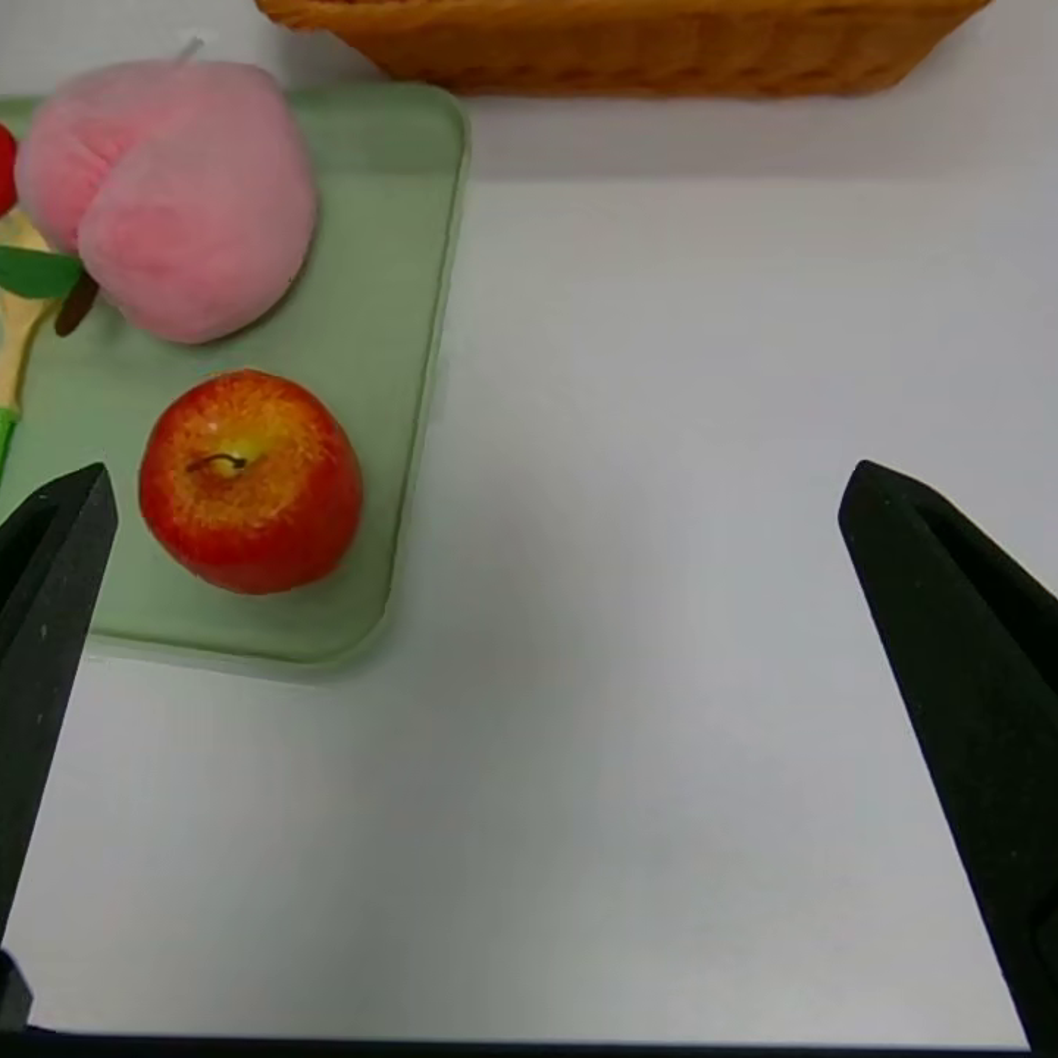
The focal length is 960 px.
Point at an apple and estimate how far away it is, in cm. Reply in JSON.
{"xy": [252, 479], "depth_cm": 31.8}
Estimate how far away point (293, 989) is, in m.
0.33
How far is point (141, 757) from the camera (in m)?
0.37
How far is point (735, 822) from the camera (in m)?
0.32
